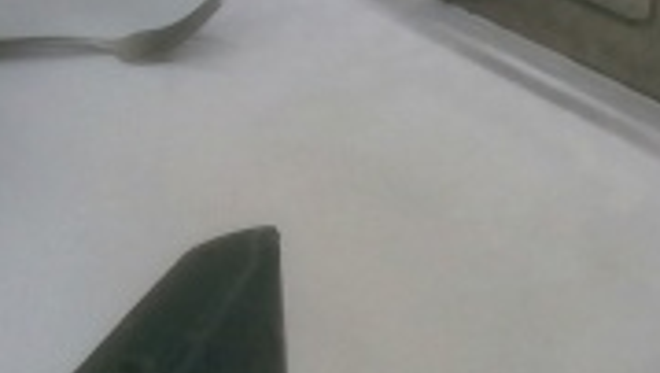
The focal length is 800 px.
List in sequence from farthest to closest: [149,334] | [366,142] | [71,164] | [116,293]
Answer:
[71,164] → [366,142] → [116,293] → [149,334]

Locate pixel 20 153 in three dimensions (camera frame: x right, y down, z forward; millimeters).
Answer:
(-121, -13, 341)

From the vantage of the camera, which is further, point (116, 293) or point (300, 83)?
point (300, 83)

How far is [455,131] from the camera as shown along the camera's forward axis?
0.302 metres

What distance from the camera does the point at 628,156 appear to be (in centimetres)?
27.6

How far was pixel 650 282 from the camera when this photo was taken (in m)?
0.239

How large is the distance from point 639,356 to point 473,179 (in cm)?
8.9

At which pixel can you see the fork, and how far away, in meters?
[68, 46], 0.388 meters

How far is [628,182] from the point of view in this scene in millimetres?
268

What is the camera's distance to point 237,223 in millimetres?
291

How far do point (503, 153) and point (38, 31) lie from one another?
0.766 feet

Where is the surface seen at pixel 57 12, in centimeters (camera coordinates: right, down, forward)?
(-12.7, -8.2, 40.9)

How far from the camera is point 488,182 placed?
0.281 meters

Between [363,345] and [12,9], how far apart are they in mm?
271

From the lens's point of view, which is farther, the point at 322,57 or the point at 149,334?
the point at 322,57

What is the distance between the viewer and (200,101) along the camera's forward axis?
1.124 feet

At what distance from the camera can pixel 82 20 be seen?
401 millimetres

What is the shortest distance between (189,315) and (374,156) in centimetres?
22.4
